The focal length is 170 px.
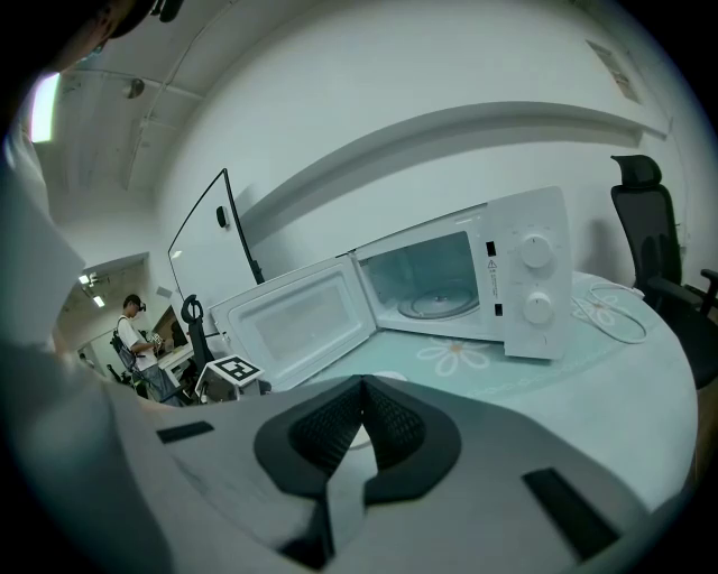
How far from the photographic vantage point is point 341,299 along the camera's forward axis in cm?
44.6

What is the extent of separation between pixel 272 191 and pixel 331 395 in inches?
40.50

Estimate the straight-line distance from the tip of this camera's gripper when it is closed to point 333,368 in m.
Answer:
0.336

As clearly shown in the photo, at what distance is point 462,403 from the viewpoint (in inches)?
2.55

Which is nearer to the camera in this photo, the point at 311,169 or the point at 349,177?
the point at 311,169

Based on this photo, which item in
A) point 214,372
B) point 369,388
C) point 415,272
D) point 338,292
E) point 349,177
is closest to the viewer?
point 369,388

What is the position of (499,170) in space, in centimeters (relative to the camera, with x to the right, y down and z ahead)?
(67.6, -57.2, 58.5)

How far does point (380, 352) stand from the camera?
403 millimetres

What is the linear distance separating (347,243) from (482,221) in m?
0.757

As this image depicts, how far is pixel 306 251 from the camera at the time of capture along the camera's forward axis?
992 millimetres

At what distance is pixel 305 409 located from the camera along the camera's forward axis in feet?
0.215

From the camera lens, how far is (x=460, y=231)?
0.242m

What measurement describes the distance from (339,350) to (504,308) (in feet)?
1.229

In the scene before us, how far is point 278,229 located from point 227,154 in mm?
690

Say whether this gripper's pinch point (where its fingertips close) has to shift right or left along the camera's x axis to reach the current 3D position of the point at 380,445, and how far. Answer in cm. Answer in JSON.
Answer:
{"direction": "right", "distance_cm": 1.9}

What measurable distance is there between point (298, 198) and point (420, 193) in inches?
26.88

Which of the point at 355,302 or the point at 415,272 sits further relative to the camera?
the point at 415,272

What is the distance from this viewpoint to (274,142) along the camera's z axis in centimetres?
70.1

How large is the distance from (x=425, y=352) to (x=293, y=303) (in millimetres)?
317

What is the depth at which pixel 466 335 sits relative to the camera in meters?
0.303

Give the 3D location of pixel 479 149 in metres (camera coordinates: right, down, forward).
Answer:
(0.581, -0.679, 0.586)

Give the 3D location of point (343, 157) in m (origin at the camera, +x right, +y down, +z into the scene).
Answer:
(-0.084, -0.652, 0.719)

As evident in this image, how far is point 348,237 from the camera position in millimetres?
897

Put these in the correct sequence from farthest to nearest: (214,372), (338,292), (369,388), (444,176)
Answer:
(444,176) → (338,292) → (214,372) → (369,388)

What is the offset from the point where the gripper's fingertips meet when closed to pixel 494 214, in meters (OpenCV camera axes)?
(0.177, -0.147, 0.067)

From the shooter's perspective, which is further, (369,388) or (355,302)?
(355,302)

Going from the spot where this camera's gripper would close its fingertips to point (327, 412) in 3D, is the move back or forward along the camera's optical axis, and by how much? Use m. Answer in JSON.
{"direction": "back", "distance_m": 0.036}
